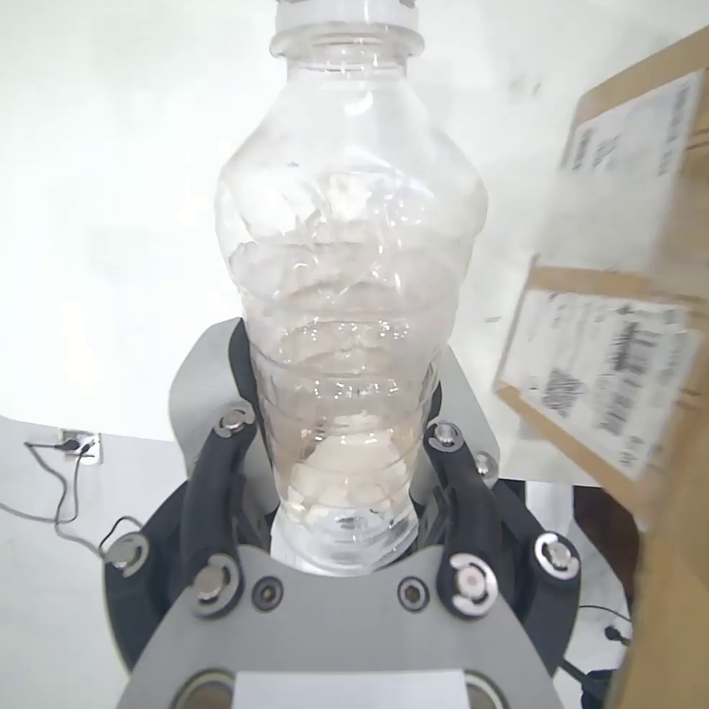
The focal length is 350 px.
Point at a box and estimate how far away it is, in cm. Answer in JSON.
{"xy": [663, 344], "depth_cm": 15.2}
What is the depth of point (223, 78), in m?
0.22
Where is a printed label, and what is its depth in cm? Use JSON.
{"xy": [605, 367], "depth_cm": 18.4}
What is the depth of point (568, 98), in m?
0.24
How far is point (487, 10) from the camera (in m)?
0.22
